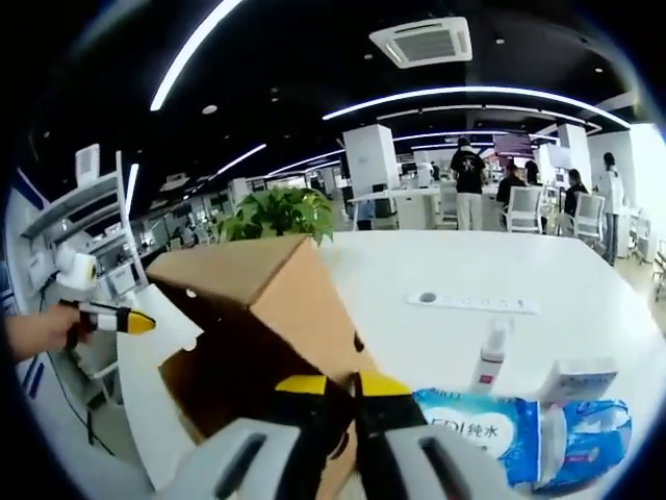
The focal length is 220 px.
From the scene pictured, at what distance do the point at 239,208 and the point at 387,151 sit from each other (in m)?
5.576

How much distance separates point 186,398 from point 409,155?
6.982m

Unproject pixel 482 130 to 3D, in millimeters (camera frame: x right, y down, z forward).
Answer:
(3933, -3882, 4330)

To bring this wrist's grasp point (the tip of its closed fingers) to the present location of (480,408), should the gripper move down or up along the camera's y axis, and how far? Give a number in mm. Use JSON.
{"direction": "down", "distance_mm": 93}

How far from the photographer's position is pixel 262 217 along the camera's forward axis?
1.901ft

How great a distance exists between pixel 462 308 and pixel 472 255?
30.2cm

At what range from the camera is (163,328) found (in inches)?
19.79

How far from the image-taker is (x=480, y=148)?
464.9cm

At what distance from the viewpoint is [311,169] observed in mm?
5839

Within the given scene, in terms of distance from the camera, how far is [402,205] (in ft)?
10.039

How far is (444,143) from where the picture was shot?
5139mm

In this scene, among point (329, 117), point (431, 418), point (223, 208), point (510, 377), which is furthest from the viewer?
point (223, 208)

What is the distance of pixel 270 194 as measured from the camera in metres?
0.568

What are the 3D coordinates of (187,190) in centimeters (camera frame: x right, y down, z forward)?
(-465.4, -236.0, 508.2)

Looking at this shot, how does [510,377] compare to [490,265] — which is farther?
[490,265]

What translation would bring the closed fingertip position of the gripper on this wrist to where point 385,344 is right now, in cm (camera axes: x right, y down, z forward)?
(6.1, 7.2, 22.0)

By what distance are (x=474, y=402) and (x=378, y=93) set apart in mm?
4305

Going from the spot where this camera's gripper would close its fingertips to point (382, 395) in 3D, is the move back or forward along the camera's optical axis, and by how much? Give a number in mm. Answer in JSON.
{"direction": "back", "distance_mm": 45}

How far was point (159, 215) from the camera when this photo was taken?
14.934 ft

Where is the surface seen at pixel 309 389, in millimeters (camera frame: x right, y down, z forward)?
(-14, 52, 84)

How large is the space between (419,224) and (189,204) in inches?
252.76

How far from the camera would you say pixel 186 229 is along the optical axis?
5.082 meters

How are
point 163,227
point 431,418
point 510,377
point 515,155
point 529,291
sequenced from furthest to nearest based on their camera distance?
point 163,227, point 515,155, point 529,291, point 510,377, point 431,418

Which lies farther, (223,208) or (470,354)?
(223,208)

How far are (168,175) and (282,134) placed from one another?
3.355 meters

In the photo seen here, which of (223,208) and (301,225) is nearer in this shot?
(301,225)

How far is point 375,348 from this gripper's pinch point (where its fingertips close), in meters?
0.232
